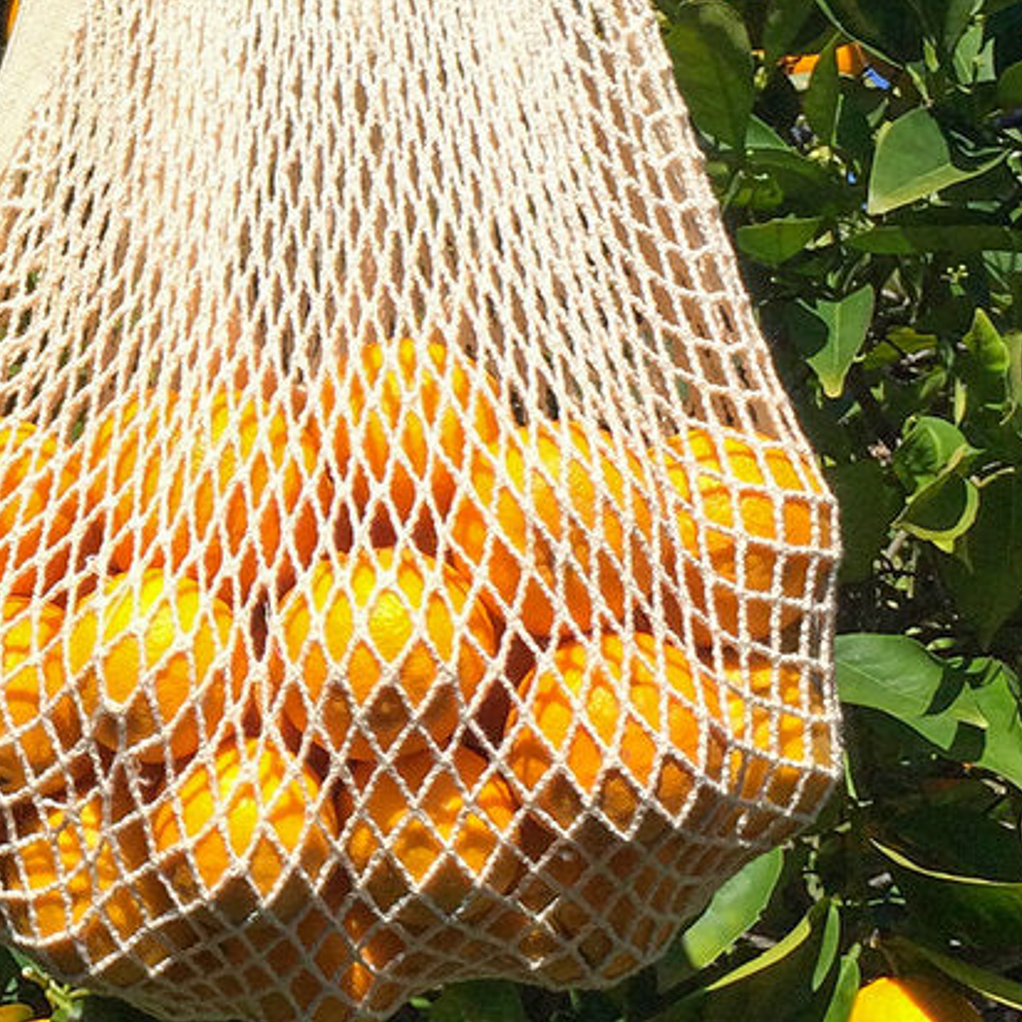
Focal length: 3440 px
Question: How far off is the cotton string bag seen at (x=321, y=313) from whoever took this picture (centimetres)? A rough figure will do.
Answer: Approximately 107 centimetres

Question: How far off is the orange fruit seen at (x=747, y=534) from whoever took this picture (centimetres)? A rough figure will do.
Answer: Approximately 104 centimetres

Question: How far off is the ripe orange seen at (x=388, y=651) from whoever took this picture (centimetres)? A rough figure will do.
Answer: Approximately 101 centimetres

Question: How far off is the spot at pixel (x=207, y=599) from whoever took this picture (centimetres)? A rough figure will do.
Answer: Approximately 102 centimetres

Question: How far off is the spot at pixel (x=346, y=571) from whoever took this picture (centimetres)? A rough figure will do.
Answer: Approximately 103 centimetres

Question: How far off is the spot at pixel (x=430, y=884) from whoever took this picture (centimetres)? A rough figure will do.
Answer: Approximately 101 centimetres

